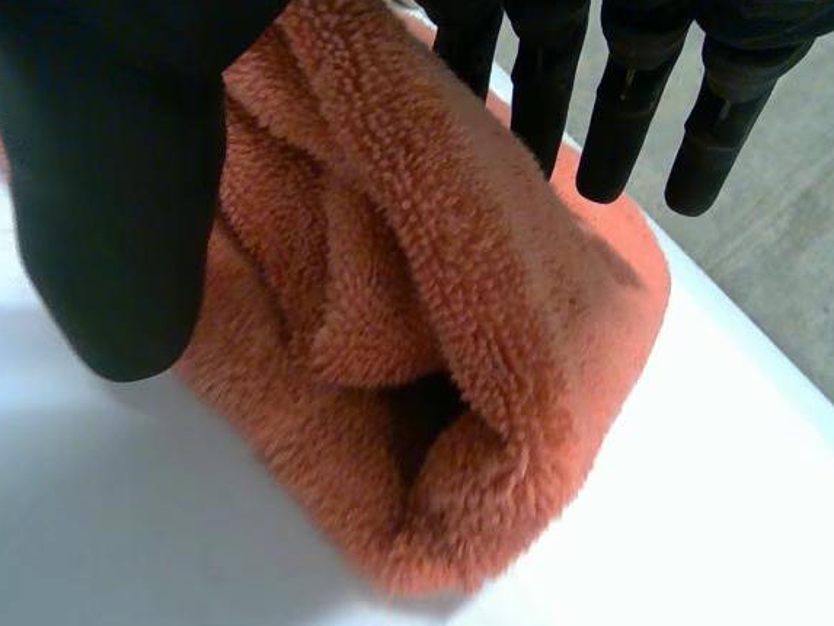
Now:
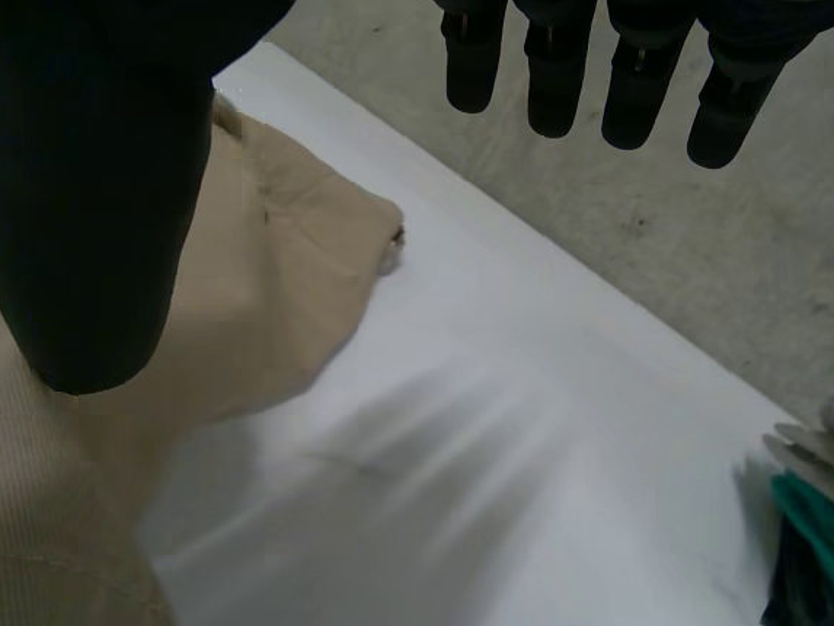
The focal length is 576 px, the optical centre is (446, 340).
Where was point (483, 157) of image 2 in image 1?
[731, 248]
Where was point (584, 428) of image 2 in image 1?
out of view
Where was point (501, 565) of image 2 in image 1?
out of view
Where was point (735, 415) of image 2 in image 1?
out of view
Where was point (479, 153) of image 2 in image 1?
[727, 242]
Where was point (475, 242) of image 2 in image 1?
[741, 356]
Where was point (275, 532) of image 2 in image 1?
out of view
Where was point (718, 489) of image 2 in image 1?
out of view
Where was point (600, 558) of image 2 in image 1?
out of view
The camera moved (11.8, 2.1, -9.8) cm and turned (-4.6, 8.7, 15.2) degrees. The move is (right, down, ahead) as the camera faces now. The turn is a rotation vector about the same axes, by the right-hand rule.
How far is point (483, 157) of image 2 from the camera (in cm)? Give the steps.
In image 1: (731, 248)
Lens distortion: small
With the camera's turn undone = (731, 248) rotated by (4.6, -8.7, -15.2) degrees = (596, 149)
Parallax in x = 596 − 483 = 113 px
Pixels from centre = 596 − 446 = 150 px
Depth = (focal length × move right − pixels from centre × move ahead) / parallax = (576 × 11.8 − 150 × (-9.8)) / 113 = (6796.8 − (-1470)) / 113 = 8266.8 / 113 = 73.2 cm
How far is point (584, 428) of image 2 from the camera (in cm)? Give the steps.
In image 1: out of view, so can't triangulate
Estimated depth ≈ 36.7 cm
